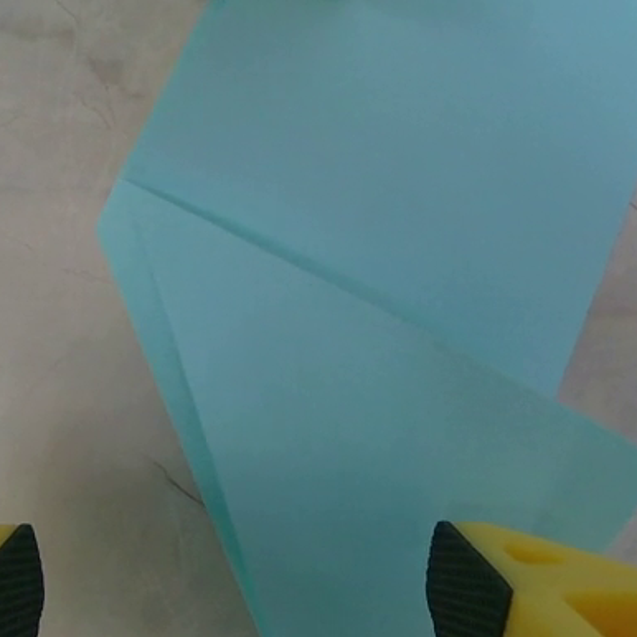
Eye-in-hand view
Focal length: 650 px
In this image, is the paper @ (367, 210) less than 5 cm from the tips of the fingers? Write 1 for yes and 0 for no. 0
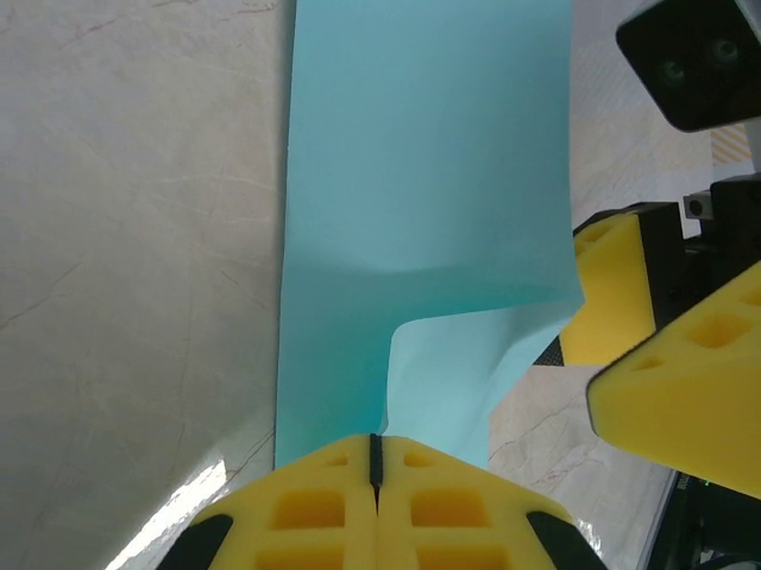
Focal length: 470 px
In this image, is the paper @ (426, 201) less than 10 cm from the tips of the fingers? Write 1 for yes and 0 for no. 1
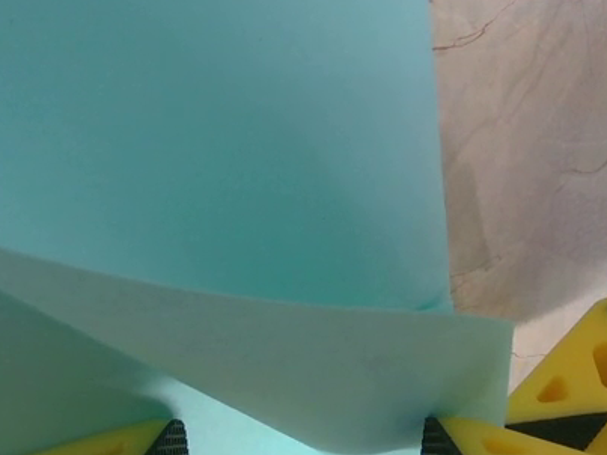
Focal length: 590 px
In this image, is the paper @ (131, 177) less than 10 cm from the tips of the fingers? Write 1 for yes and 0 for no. 1
